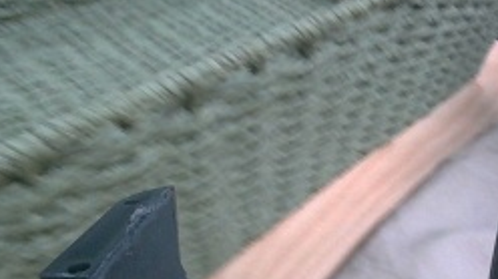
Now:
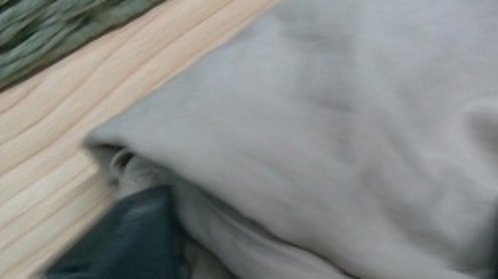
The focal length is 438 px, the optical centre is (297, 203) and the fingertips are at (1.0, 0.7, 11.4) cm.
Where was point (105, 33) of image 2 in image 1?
[253, 240]
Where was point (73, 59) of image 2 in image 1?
[237, 258]
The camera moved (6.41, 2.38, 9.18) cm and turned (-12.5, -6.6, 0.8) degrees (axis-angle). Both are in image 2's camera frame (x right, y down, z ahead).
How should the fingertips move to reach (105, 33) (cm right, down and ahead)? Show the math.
In image 1: (253, 240)
Lens distortion: small
With the camera's turn undone = (253, 240) rotated by (12.5, 6.6, -0.8) degrees = (304, 144)
Disparity in x = 304 - 105 = 199 px
Pixels from centre = 304 - 297 = 7 px
Depth = (focal length * move right - pixels from centre * move ahead) / disparity = (438 * 6.41 - 7 * 9.18) / 199 = (2807.58 - 64.26) / 199 = 2743.32 / 199 = 13.8 cm
Right of the camera = (x - centre x) * depth / focal length = (105 - 297) * 13.8 / 438 = -6.0 cm
Down from the camera = (y - centre y) * depth / focal length = (33 - 203) * 13.8 / 438 = -5.4 cm
Offset = (right, down, depth) - fingertips = (-6.0, -5.4, 13.8) - (1.0, 0.7, 11.4) = (-7.0, -6.1, 2.4) cm
Between the fingers? no
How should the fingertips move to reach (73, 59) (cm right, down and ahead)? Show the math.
In image 1: (237, 258)
Lens distortion: small
With the camera's turn undone = (237, 258) rotated by (12.5, 6.6, -0.8) degrees = (288, 162)
Disparity in x = 288 - 73 = 215 px
Pixels from centre = 288 - 297 = -9 px
Depth = (focal length * move right - pixels from centre * move ahead) / disparity = (438 * 6.41 - (-9) * 9.18) / 215 = (2807.58 - (-82.62)) / 215 = 2890.2 / 215 = 13.4 cm
Right of the camera = (x - centre x) * depth / focal length = (73 - 297) * 13.4 / 438 = -6.9 cm
Down from the camera = (y - centre y) * depth / focal length = (59 - 203) * 13.4 / 438 = -4.4 cm
Offset = (right, down, depth) - fingertips = (-6.9, -4.4, 13.4) - (1.0, 0.7, 11.4) = (-7.9, -5.1, 2.0) cm
Between the fingers? no
